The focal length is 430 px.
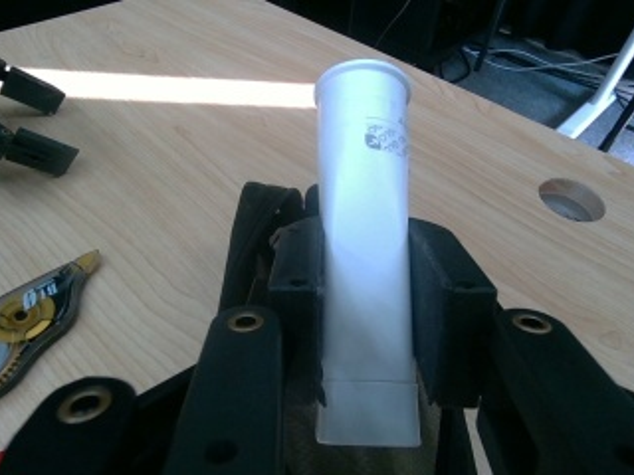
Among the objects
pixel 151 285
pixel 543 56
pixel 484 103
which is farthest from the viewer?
pixel 543 56

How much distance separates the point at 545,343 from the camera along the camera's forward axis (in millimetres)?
65

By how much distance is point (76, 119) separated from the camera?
364mm

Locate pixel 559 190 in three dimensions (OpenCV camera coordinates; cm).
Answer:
(20.1, -3.9, 35.3)

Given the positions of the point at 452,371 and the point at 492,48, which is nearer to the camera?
the point at 452,371

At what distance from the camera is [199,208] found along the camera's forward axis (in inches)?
11.88

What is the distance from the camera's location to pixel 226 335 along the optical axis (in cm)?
6.9

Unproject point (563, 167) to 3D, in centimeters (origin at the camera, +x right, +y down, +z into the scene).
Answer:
(20.8, -5.9, 36.0)

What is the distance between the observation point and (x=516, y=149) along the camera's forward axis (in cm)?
37.4

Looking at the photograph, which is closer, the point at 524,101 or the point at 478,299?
the point at 478,299

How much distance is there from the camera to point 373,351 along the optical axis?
90 millimetres

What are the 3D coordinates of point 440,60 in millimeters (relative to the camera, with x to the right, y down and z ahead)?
(491, -702, 1694)

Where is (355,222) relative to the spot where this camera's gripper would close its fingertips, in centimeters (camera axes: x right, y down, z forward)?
(-0.1, -1.0, -1.3)

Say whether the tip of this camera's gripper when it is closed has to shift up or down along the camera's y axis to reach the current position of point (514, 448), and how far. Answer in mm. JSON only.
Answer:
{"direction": "down", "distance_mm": 26}

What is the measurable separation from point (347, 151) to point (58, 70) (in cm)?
42.6

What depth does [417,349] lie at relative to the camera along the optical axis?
3.59 inches

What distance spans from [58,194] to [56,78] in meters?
0.173

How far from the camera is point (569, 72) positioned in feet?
5.740

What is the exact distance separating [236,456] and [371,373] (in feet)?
0.155

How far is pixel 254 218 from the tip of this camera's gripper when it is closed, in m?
0.098

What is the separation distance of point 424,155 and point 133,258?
0.238 meters

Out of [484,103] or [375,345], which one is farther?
[484,103]

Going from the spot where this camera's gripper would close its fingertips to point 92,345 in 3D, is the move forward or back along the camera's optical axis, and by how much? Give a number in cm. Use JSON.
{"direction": "forward", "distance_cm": 11.7}

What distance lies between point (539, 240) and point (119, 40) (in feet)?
1.511

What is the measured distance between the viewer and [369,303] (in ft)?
0.305

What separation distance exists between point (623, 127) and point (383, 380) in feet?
4.228

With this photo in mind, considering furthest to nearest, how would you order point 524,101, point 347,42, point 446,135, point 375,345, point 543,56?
point 543,56 → point 524,101 → point 347,42 → point 446,135 → point 375,345
